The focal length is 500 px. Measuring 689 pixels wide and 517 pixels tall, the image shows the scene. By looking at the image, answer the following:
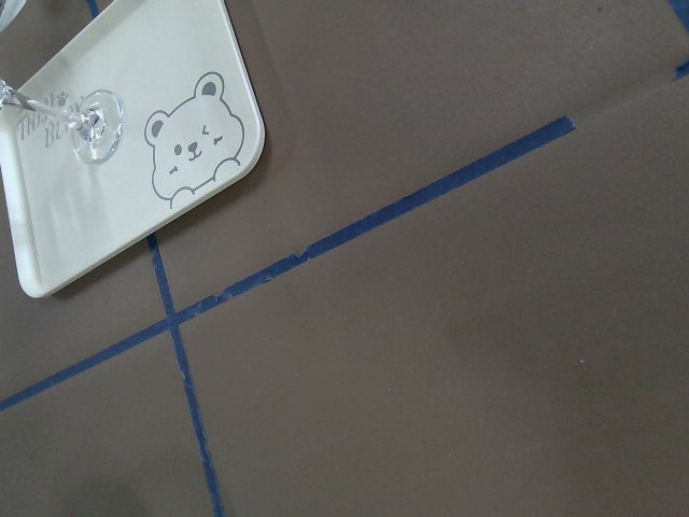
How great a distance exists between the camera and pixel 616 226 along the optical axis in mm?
266

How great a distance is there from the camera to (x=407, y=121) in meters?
0.326

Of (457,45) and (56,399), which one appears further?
(56,399)

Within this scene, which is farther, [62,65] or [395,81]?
[62,65]

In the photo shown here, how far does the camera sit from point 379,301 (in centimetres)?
32.5

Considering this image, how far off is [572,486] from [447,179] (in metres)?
0.186

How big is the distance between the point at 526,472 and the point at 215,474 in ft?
0.741

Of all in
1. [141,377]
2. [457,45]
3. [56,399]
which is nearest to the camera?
[457,45]

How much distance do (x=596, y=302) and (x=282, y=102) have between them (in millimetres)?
253

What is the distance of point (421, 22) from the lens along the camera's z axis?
0.327 meters

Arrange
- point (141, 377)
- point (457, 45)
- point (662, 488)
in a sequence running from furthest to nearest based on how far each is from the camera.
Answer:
point (141, 377) → point (457, 45) → point (662, 488)

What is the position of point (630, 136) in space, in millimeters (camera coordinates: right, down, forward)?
(152, -65, 266)

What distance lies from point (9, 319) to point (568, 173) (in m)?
0.540

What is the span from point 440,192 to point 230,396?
0.215 metres

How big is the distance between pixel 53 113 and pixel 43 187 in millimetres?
110

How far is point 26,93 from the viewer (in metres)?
0.521

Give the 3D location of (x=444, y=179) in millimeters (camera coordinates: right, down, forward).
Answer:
(61, -49, 312)

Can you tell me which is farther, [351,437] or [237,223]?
[237,223]

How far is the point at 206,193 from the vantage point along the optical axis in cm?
38.8

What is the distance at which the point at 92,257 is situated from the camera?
0.456 meters

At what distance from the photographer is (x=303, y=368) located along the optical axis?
34.7cm

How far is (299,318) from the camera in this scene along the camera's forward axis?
0.352m

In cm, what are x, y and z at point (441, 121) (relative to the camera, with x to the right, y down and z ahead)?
(6.1, -8.6, 31.5)
